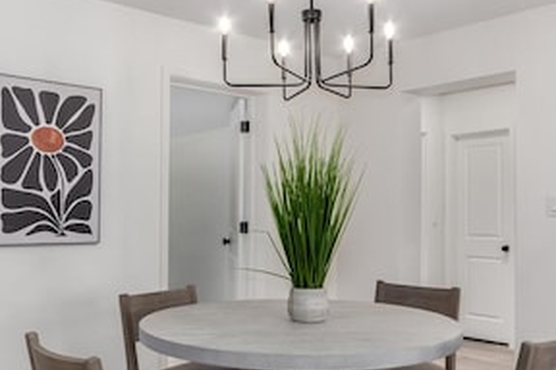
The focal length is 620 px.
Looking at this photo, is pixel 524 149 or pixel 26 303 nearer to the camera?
pixel 26 303

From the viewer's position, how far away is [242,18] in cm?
384

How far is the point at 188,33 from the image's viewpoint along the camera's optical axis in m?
3.88

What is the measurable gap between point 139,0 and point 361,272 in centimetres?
255

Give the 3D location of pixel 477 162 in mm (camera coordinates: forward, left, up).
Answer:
(5400, -1718, 187)

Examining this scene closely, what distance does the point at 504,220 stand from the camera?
5200mm

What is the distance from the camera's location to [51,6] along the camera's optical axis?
329 cm

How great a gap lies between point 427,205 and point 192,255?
6.68 feet

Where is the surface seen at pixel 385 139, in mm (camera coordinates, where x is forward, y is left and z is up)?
(4597, -785, 330)

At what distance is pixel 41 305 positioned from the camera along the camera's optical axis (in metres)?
3.21

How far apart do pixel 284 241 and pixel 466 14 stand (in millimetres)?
2355

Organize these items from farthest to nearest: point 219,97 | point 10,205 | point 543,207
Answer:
point 219,97, point 543,207, point 10,205

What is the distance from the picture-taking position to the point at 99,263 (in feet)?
11.3

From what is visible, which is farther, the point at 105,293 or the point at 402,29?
the point at 402,29

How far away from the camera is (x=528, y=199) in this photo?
12.3 feet

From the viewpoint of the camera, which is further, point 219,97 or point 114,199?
point 219,97

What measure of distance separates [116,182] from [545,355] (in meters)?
2.50

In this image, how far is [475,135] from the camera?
5.42m

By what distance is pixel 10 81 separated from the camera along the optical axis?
3095 millimetres

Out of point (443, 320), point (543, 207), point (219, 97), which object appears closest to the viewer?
point (443, 320)

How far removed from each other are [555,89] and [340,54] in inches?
63.5

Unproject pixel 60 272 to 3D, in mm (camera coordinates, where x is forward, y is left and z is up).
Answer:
(3285, 1166, -473)

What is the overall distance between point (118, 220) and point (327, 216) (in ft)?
5.76
